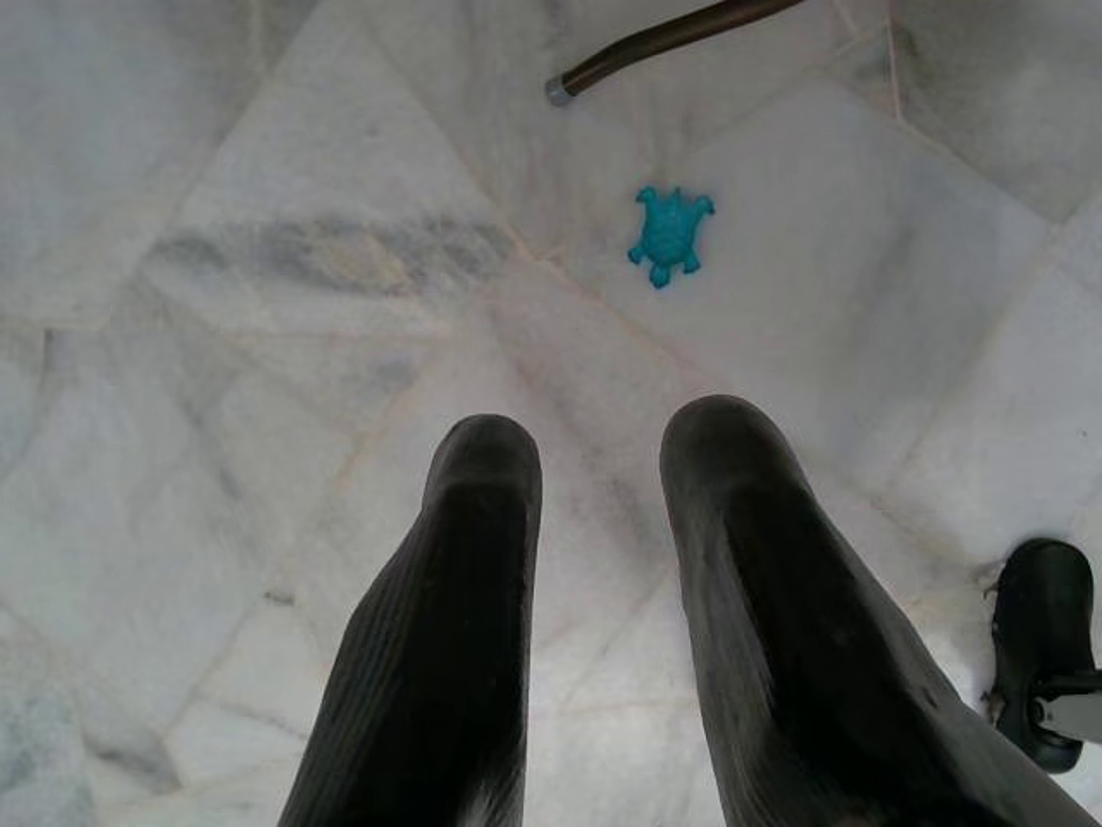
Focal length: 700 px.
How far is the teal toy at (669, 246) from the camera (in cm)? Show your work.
Real size ≈ 9.1 cm
Edge pixels: (664, 286), (677, 188)
Apparent size = √((677 − 664)² + (286 − 188)²) = 99 px
Distance = focal length × real size / apparent size = 700 × 9.1 / 99 = 64.3 cm
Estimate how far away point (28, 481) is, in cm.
77.4
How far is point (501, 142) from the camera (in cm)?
69.6
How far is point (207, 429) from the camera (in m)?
0.740
